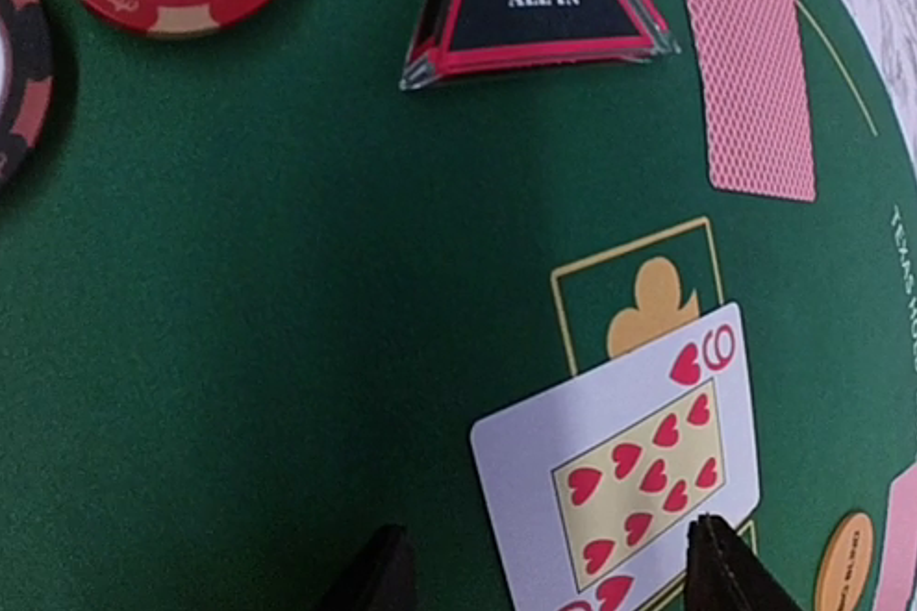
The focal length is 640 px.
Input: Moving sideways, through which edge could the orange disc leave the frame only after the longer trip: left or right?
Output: left
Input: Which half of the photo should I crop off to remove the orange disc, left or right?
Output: right
